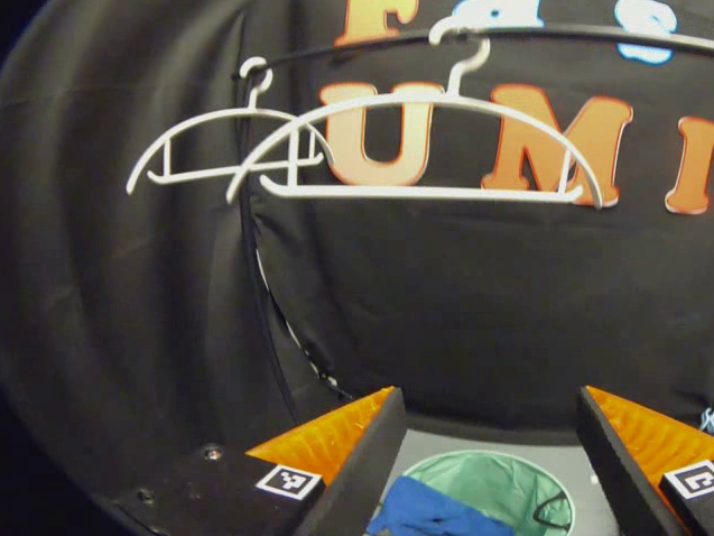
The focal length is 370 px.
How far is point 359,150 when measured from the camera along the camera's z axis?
829 millimetres

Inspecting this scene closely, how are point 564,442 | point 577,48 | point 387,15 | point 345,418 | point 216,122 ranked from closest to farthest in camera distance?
point 345,418 < point 577,48 < point 387,15 < point 216,122 < point 564,442

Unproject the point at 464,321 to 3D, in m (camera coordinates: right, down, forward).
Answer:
(0.304, 0.179, 0.996)

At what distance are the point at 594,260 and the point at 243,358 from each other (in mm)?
1090

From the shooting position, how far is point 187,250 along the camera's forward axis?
2.940 ft

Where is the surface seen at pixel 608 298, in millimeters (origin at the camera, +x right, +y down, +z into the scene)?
(669, 114, 798)

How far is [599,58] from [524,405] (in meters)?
1.229

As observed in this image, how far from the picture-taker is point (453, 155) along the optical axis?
2.495 feet

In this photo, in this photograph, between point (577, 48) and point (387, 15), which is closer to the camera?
point (577, 48)

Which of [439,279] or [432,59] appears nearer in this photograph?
[432,59]

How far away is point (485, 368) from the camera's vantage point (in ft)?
3.433

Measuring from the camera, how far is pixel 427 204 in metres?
0.896

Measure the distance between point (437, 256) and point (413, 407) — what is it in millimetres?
699

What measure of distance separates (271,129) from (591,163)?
849 mm

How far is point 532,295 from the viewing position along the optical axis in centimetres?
88.5

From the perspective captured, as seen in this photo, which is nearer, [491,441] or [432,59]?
[432,59]

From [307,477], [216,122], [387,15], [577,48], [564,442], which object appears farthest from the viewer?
[564,442]

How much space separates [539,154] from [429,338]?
684 millimetres

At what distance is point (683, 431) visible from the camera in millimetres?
72

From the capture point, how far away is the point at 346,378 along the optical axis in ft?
4.278

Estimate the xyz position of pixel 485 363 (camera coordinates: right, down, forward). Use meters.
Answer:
(0.382, 0.351, 1.039)

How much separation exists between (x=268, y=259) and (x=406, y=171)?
54.6cm

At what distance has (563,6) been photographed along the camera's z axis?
51.6cm
